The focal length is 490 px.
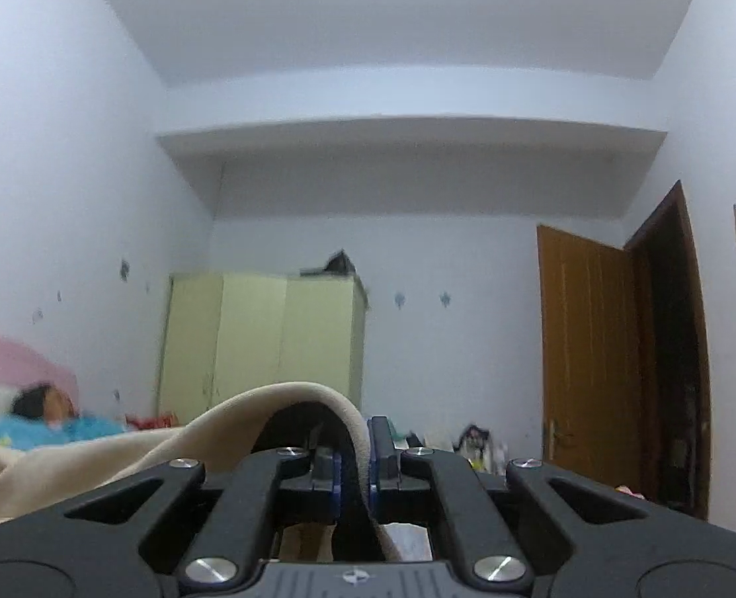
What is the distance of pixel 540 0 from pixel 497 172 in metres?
1.239

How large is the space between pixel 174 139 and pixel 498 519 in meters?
2.688

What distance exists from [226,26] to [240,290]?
1.324 metres

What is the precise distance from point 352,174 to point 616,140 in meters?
1.585

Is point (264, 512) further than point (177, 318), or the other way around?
point (177, 318)

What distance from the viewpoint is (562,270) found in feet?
7.810

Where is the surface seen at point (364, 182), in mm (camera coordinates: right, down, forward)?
(-19, -714, 3001)

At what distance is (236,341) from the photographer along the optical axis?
7.854 feet

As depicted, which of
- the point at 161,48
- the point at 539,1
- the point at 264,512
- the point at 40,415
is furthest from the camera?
the point at 161,48

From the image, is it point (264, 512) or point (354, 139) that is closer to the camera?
point (264, 512)

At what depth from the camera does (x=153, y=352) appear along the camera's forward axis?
239.7cm

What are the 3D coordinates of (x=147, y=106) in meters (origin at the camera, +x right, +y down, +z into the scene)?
(-1.140, -1.007, 2.260)

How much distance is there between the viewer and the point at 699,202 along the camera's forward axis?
5.772 feet

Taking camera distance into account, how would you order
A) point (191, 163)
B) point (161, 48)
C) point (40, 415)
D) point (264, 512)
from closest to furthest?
point (264, 512), point (40, 415), point (161, 48), point (191, 163)

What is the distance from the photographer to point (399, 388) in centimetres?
265.0

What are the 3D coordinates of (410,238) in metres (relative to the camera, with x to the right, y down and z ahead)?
(0.251, -0.353, 2.883)

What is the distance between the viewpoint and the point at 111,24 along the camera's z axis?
6.070 feet

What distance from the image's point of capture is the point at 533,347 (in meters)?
2.604

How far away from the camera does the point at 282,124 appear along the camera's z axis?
89.81 inches

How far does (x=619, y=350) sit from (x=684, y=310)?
1.482ft

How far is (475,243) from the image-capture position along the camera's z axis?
2.821 meters

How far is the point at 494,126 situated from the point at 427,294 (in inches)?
40.13

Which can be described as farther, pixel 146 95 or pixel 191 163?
pixel 191 163
